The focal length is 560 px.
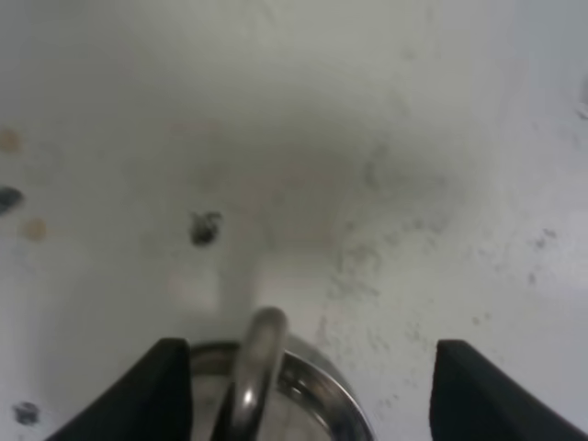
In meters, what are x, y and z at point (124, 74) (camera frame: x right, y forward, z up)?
(-0.051, 0.166, 0.044)

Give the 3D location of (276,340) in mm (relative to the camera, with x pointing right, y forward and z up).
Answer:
(-7, 181, -38)

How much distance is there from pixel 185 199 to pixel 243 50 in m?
0.049

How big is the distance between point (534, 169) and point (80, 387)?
0.550ft

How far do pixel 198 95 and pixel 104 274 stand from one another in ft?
0.224

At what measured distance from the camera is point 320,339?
184 millimetres

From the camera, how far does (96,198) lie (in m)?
0.179

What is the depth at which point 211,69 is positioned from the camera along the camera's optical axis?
0.162 m

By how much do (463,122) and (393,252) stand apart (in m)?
0.043

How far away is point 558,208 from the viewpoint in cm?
16.2

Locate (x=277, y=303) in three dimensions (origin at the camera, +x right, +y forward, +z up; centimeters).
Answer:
(-0.7, 18.2, -2.6)

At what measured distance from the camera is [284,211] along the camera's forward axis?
0.173 m

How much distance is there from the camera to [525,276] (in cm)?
17.0

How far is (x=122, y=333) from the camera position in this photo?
0.192 m

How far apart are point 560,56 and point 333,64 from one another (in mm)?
61

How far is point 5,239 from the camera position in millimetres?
187

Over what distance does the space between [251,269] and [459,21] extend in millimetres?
95

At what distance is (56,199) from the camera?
180 millimetres
